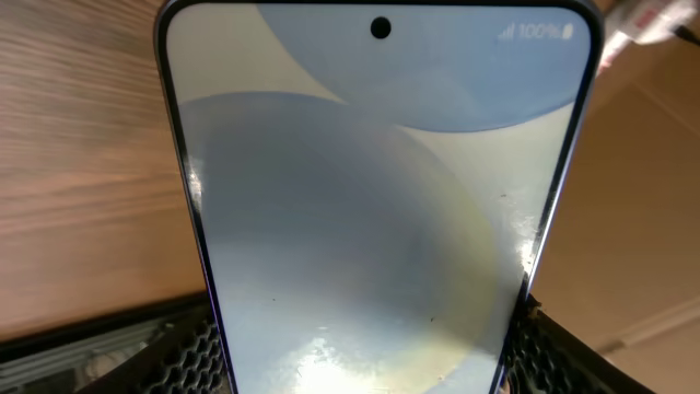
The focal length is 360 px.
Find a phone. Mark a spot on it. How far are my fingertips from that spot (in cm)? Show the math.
Where the fingertips would meet: at (347, 323), depth ≈ 9.5 cm
Phone: at (375, 118), depth ≈ 6.3 cm
Forward = object depth − fingertip depth = 6.3 − 9.5 = -3.2 cm
Right of the fingertips ≈ 0.5 cm
Down from the fingertips ≈ -4.8 cm
Straight-line distance = √(forward² + right² + down²) = √((-3.2)² + 0.5² + (-4.8)²) = 5.8 cm
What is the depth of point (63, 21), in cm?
13.8
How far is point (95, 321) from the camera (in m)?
0.346
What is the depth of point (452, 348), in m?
0.089
